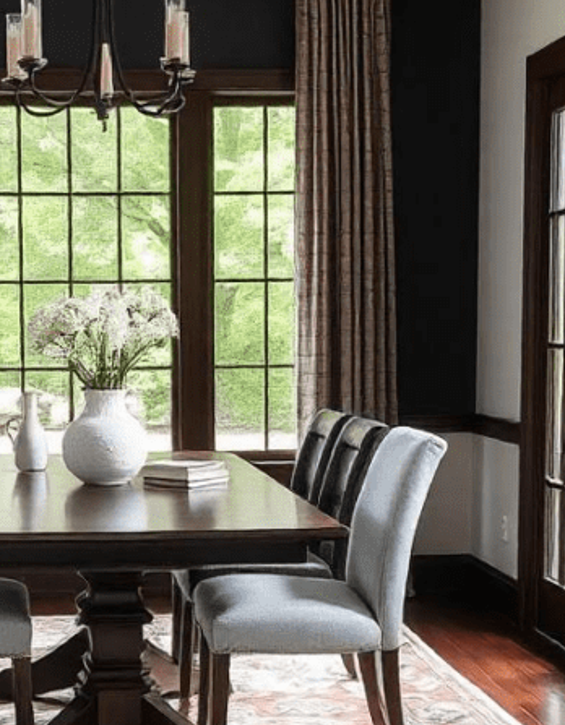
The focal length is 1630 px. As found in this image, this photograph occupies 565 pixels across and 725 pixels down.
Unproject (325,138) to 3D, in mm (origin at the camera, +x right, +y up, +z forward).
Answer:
(182, 972, 7273)

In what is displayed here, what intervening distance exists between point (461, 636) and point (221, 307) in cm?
194

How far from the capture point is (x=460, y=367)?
295 inches

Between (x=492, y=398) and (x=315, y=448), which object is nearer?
(x=315, y=448)

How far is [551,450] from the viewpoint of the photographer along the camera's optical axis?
253 inches

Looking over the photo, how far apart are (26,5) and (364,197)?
2.97 meters

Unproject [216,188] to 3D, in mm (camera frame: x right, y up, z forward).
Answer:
(-300, 778, 7429)

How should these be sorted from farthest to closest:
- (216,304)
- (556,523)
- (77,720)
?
(216,304)
(556,523)
(77,720)

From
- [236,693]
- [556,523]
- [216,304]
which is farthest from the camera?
[216,304]

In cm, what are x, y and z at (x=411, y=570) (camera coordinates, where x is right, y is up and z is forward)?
(58, -93, 733)

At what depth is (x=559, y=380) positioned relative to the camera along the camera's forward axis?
6.35m

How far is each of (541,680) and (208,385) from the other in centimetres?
237

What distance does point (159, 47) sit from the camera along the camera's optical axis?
7290mm

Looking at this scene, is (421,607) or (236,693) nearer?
(236,693)

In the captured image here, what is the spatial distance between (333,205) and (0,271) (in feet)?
4.95

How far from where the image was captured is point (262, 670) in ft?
18.8

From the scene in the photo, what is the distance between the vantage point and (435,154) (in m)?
7.46

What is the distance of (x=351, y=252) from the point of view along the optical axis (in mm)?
7265

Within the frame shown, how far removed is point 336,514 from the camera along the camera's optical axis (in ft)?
16.8

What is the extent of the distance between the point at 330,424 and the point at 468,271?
206cm

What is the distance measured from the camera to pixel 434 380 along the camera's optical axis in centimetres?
747

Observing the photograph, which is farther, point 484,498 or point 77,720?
point 484,498

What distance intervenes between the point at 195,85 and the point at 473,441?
6.64 ft
